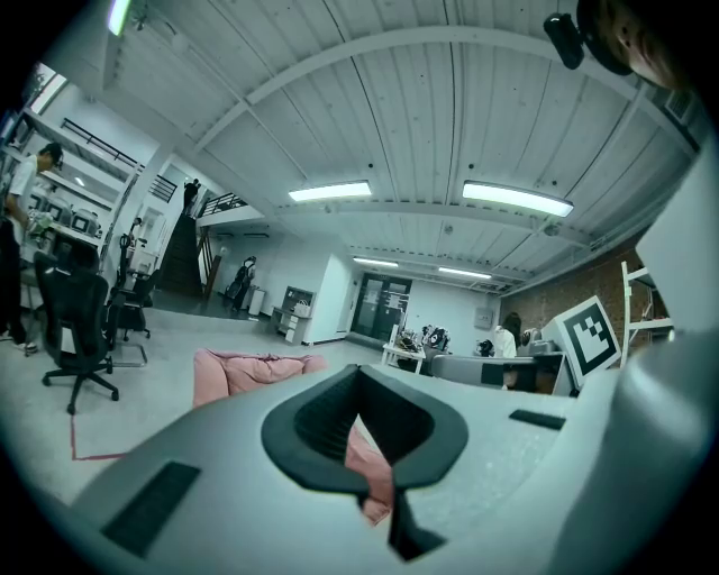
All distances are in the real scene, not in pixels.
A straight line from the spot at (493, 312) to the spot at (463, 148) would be 4.826 m long.
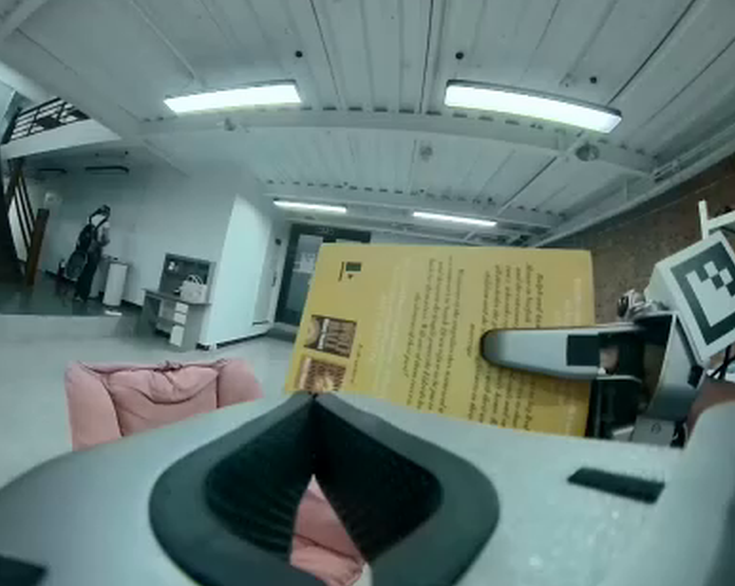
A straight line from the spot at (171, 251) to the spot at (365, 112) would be 3.370 m long.
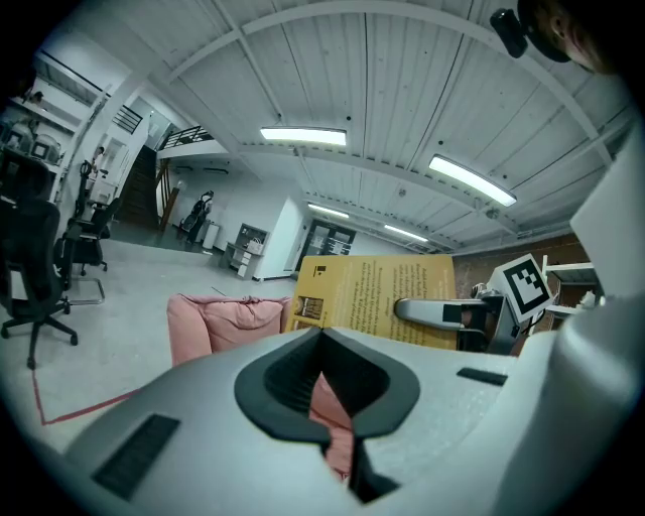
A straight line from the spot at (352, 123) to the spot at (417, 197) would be 1.879 m long.
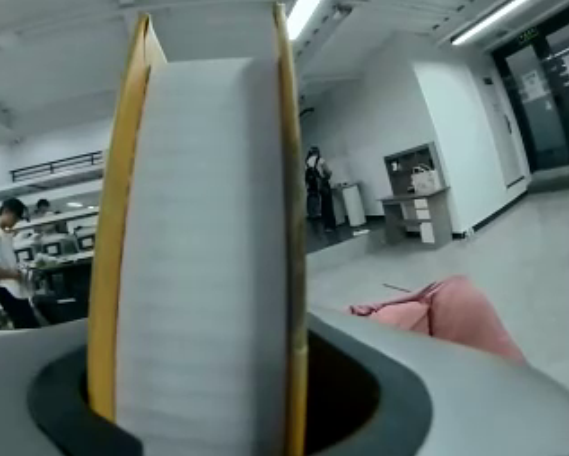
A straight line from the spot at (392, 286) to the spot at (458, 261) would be 0.810 m long.
